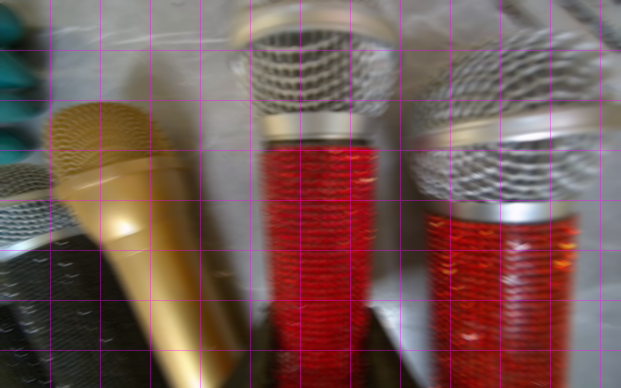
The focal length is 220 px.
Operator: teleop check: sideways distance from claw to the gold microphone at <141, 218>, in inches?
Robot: 3.0 in to the left
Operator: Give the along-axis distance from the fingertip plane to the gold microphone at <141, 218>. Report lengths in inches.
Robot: 0.7 in
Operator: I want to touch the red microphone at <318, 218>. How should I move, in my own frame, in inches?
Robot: 0.0 in to the right; 2.1 in up; 0.3 in back
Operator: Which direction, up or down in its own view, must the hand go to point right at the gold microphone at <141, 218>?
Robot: up
